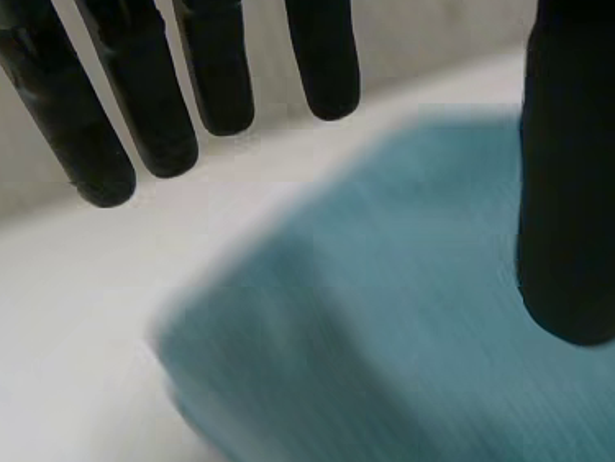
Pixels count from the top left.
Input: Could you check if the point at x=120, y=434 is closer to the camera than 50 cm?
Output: Yes
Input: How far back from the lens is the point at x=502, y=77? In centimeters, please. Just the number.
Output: 73.5
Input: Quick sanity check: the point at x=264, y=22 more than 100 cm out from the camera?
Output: No
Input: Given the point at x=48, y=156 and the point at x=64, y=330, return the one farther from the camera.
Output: point at x=48, y=156
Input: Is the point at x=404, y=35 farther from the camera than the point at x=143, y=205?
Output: Yes
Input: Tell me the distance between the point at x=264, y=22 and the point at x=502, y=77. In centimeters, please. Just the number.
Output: 27.3
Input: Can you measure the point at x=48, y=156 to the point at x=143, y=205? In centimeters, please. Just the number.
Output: 14.0
